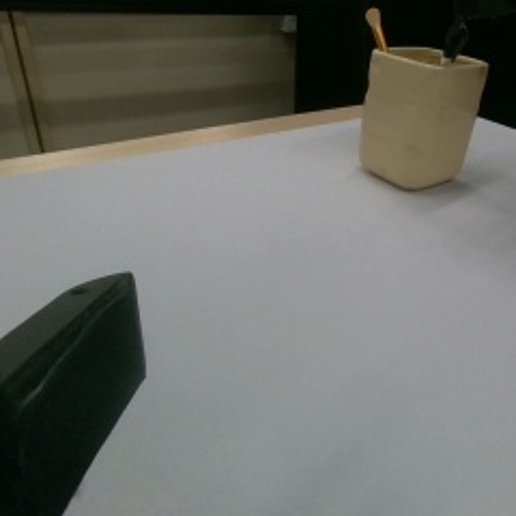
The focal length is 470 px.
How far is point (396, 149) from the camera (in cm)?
40.9
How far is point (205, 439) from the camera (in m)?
0.194
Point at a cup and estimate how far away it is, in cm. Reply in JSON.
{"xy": [420, 119], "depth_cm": 38.5}
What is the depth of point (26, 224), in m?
0.321
